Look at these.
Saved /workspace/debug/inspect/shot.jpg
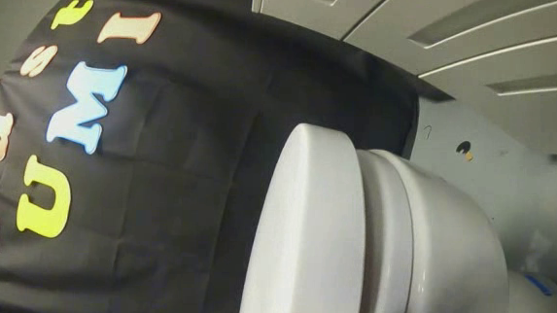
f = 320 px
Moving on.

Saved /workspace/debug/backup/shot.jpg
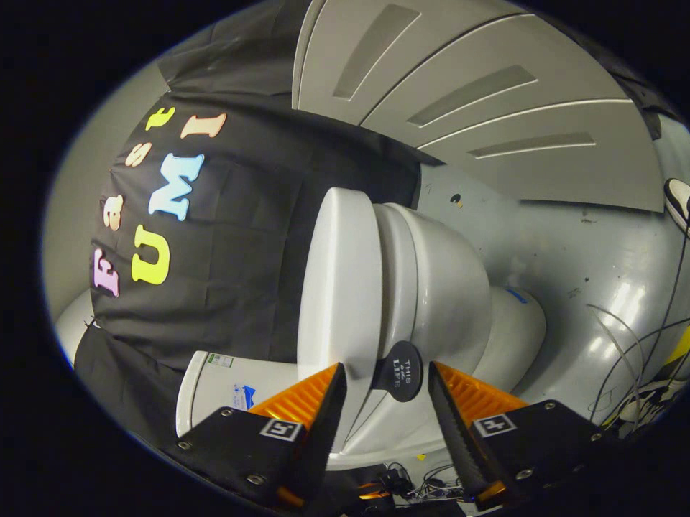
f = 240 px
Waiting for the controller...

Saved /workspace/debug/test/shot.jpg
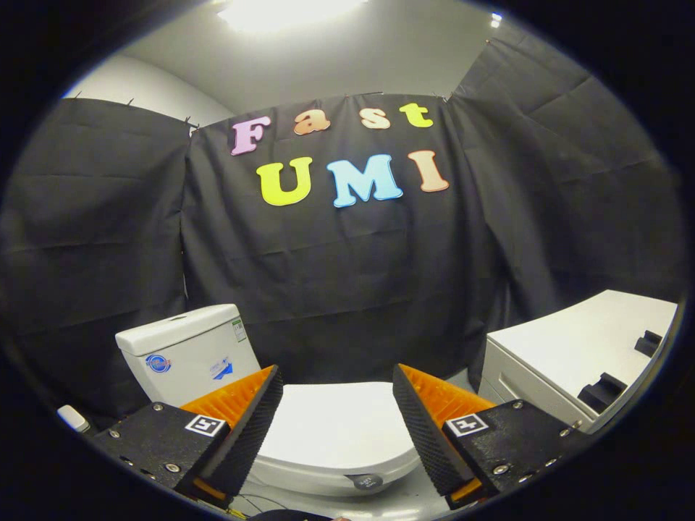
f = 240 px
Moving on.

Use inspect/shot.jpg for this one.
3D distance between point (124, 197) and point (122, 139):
226 mm
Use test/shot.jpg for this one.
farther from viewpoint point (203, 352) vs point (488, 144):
point (488, 144)
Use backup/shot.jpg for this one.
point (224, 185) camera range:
930 mm
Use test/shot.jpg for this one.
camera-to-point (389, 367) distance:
1057 mm
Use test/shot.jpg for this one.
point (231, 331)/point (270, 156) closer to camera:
point (231, 331)
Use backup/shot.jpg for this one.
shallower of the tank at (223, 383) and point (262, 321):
the tank at (223, 383)
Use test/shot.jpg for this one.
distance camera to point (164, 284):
935 mm
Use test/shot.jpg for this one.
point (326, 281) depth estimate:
1110 mm
